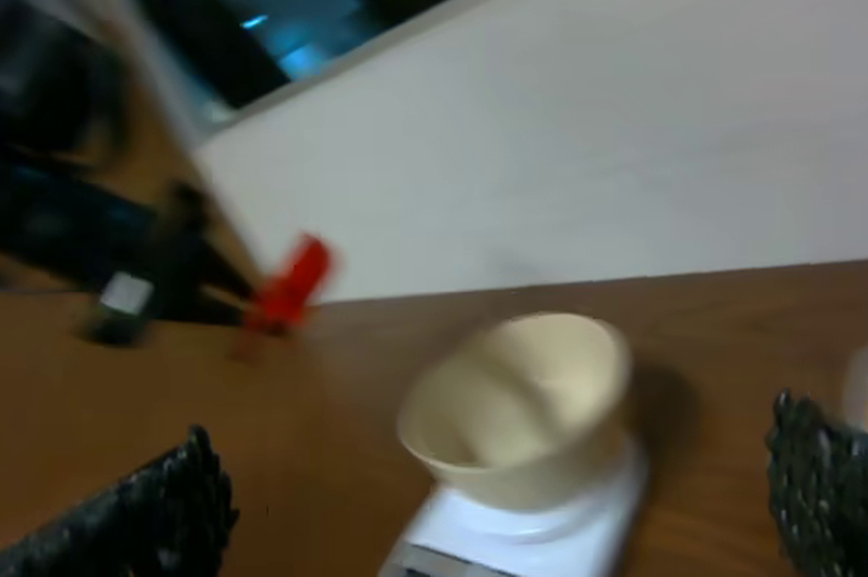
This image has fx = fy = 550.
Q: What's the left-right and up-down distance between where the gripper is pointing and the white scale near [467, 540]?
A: Left by 9 mm, down by 268 mm.
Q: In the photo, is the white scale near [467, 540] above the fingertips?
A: No.
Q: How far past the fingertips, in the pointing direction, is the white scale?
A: 204 mm.
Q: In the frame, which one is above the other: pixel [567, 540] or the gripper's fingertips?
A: The gripper's fingertips.
